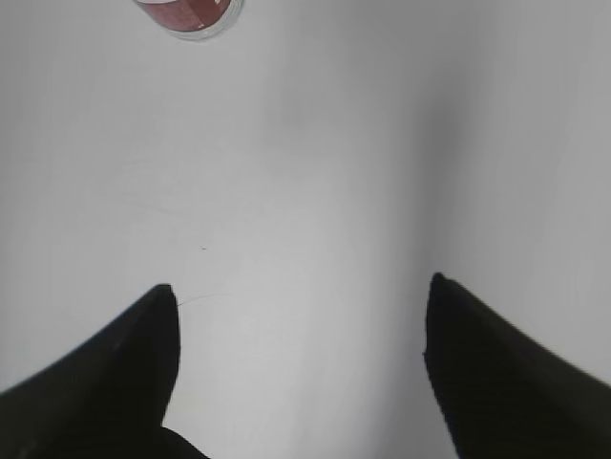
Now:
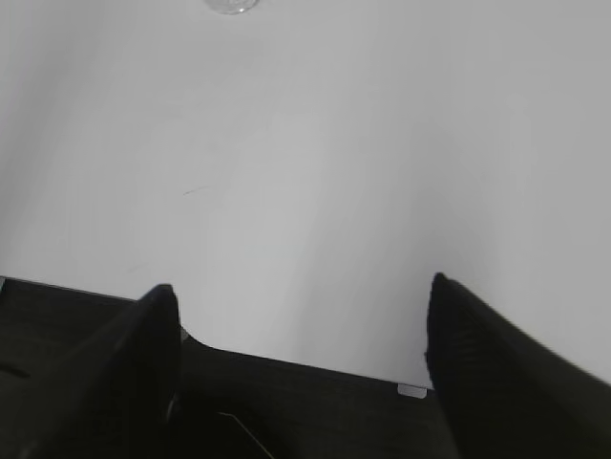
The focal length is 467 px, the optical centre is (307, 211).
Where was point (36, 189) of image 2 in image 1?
[2, 305]
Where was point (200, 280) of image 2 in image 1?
[203, 403]
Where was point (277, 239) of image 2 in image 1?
[281, 356]
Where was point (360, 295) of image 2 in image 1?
[371, 415]
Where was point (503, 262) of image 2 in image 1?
hidden
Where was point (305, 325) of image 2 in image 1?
[316, 445]
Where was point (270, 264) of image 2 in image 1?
[276, 384]
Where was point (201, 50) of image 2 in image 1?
[166, 104]
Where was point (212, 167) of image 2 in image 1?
[200, 272]
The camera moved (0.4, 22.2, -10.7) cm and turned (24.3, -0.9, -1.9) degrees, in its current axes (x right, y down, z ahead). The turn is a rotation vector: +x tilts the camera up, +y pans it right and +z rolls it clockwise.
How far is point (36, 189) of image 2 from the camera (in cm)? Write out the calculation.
In image 1: (2, 305)
Lens distortion: small
With the camera's turn undone = (2, 305) rotated by (-24.3, 0.9, 1.9) degrees = (-54, 530)
Parallax in y = 530 - 189 = 341 px
Pixels from centre = 530 - 211 = 319 px
Depth = (focal length · move down - pixels from centre · move ahead) / parallax = (467 · 22.2 - 319 · (-10.7)) / 341 = (10367.4 - (-3413.3)) / 341 = 13780.7 / 341 = 40.4 cm
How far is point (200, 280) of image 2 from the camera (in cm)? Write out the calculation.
In image 1: (203, 403)
Lens distortion: small
With the camera's turn undone = (203, 403) rotated by (-24.3, 0.9, 1.9) degrees = (164, 698)
Parallax in y = 698 - 280 = 418 px
Pixels from centre = 698 - 211 = 487 px
Depth = (focal length · move down - pixels from centre · move ahead) / parallax = (467 · 22.2 - 487 · (-10.7)) / 418 = (10367.4 - (-5210.9)) / 418 = 15578.3 / 418 = 37.3 cm
